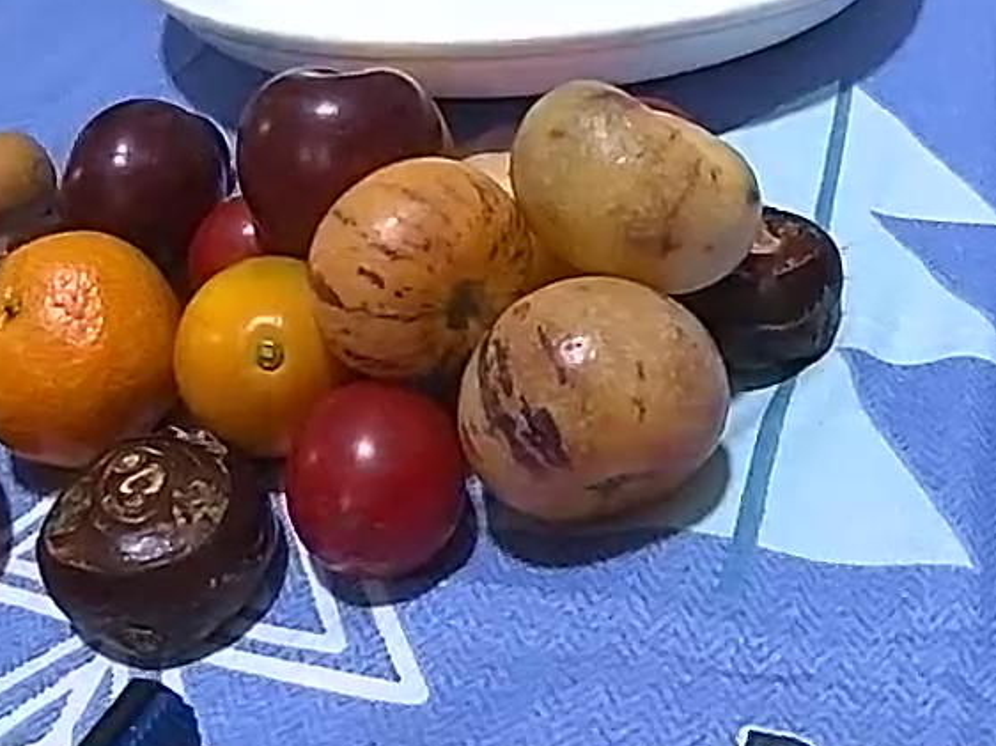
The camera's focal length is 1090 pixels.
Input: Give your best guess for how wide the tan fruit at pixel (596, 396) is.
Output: Measured across, the tan fruit at pixel (596, 396) comes to 1.7 inches.
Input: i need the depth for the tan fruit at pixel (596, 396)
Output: The tan fruit at pixel (596, 396) lies at roughly 6.4 inches from the camera.
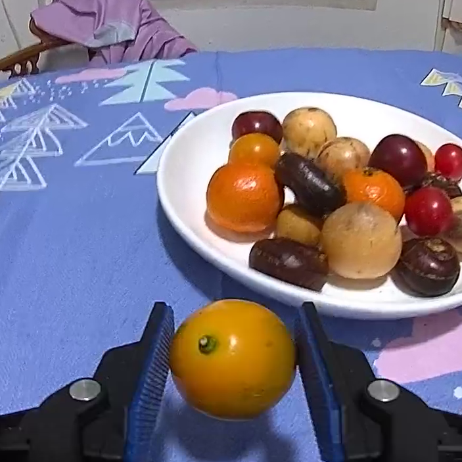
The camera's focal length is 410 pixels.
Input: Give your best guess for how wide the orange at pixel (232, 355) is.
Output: Measured across, the orange at pixel (232, 355) comes to 1.4 inches.
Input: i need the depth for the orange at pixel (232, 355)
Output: The orange at pixel (232, 355) lies at roughly 3.9 inches from the camera.
